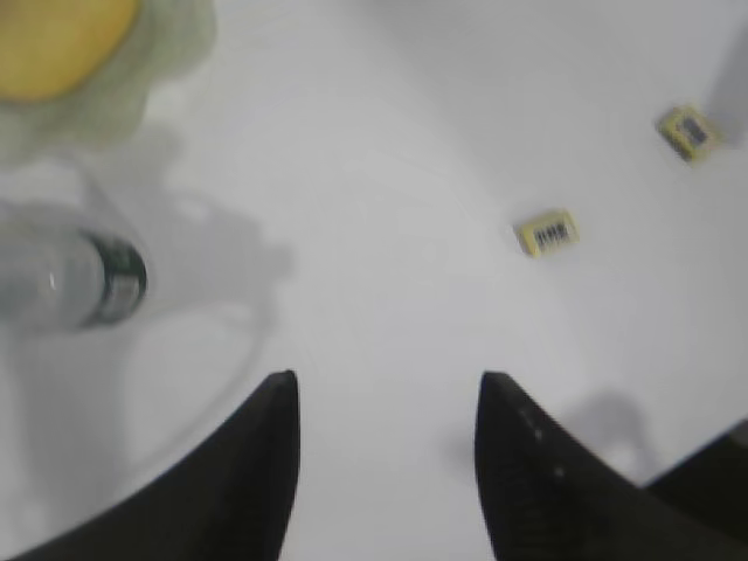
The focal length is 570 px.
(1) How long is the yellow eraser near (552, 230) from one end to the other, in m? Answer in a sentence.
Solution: The overall length of the yellow eraser near (552, 230) works out to 0.034m.
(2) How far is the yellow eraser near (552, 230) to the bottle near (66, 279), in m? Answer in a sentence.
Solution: The estimated distance from the bottle near (66, 279) to the yellow eraser near (552, 230) is 0.274m.
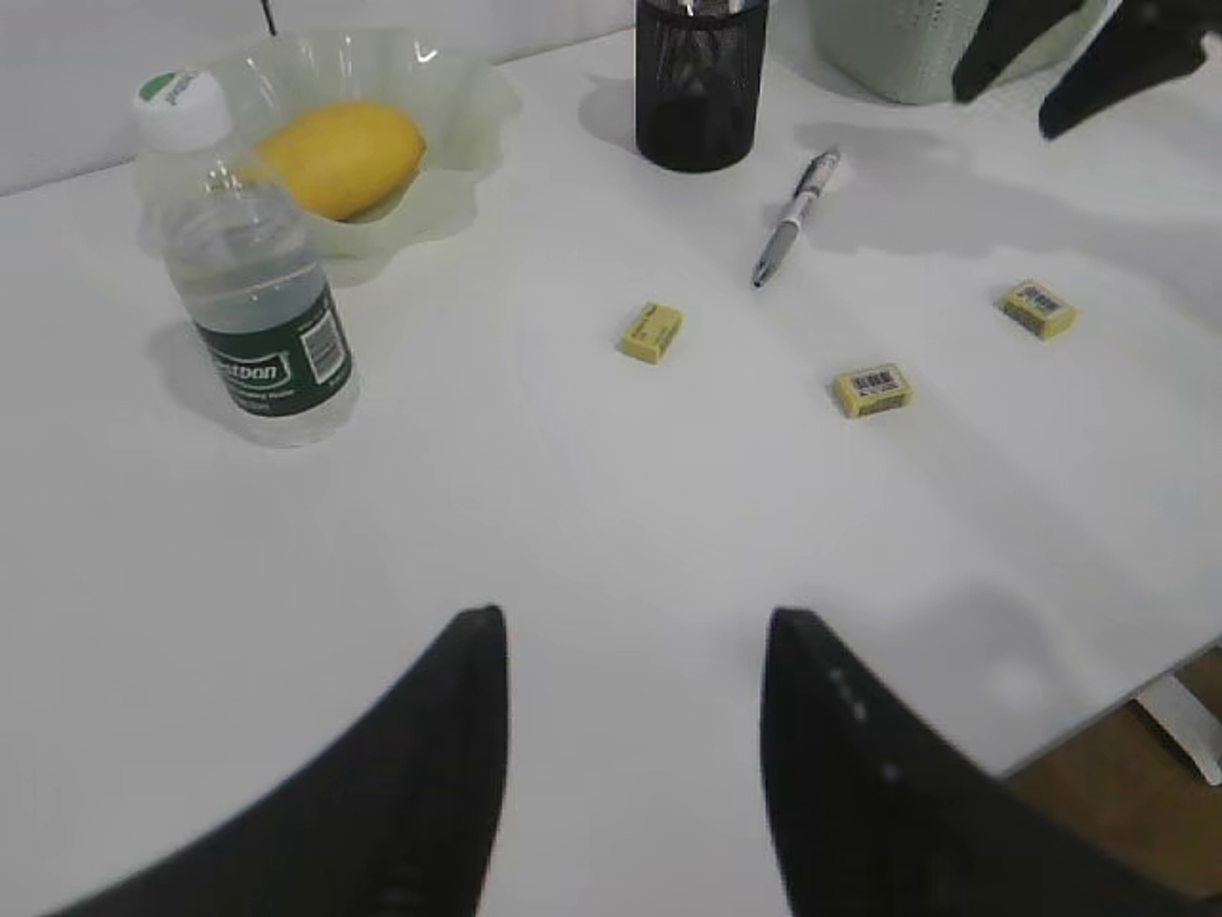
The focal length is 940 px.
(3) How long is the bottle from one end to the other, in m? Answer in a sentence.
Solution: The overall length of the bottle works out to 0.167m.
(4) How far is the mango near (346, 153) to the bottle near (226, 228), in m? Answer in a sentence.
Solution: The estimated distance from the bottle near (226, 228) to the mango near (346, 153) is 0.175m.
